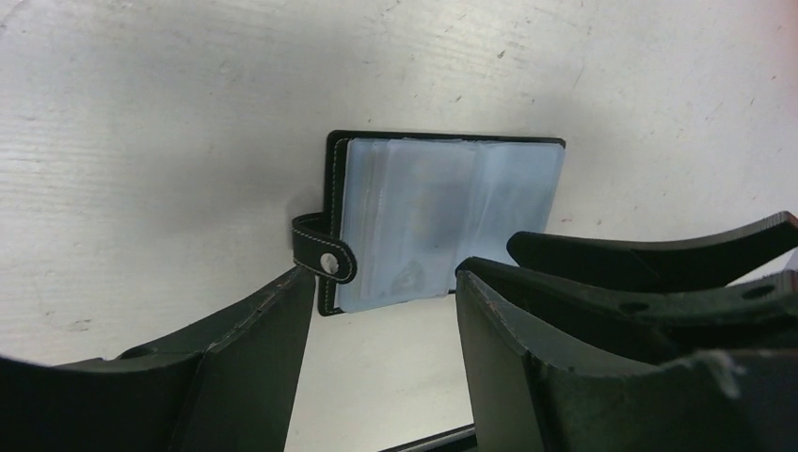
- Robot self-check: advance 15 centimeters in gripper direction; still short of the card holder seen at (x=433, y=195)?
1. No 2. Yes
- 1
- The card holder left of the gripper?
1. Yes 2. No
- 2
